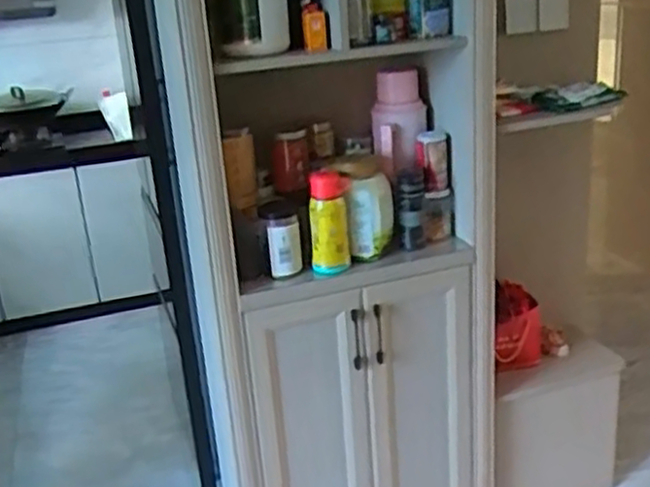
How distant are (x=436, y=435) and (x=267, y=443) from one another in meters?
0.403

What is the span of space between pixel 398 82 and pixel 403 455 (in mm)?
885

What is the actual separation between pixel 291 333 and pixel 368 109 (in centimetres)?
52.3

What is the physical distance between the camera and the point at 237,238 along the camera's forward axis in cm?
157.6

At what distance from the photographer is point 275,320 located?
5.181 feet

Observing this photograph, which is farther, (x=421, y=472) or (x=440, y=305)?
(x=421, y=472)

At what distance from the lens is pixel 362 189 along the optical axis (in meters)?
1.567

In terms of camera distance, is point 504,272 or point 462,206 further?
point 504,272

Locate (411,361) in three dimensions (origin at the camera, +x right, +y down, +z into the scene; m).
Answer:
(0.194, 0.265, 1.695)

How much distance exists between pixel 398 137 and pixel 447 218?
21.2 cm

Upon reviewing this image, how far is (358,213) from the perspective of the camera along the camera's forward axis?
5.177 feet

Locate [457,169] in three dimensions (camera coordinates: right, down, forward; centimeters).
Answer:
(29.7, -16.7, 168.1)

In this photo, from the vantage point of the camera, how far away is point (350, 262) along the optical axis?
5.227 ft

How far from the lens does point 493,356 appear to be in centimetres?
180.9

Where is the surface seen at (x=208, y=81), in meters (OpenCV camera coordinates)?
(-0.257, -0.358, 1.645)

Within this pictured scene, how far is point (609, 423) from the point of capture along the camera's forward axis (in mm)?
1949

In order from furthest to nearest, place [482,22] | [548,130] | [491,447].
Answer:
[491,447] > [548,130] > [482,22]

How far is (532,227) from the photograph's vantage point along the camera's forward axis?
73.43 inches

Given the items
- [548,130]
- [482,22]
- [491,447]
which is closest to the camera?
[482,22]

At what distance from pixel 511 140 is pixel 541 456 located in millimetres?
836

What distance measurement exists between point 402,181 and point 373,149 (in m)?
0.128

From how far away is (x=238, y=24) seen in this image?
144.2 centimetres

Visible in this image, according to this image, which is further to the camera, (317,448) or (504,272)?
(504,272)
